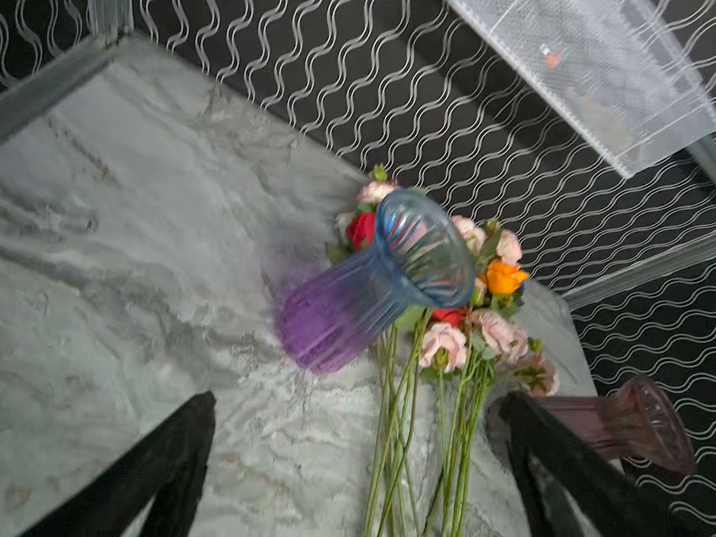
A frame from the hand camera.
- After rotating the photo 90 degrees counterclockwise, is the pale pink bloom seen at column 444, row 336 lower or higher than the pink vase seen at column 629, row 424?
Options: lower | higher
- lower
- Turn this photo 90° to the right: does the pink vase seen at column 629, row 424 end up above or below the pale pink bloom seen at column 444, row 336?
Options: above | below
- below
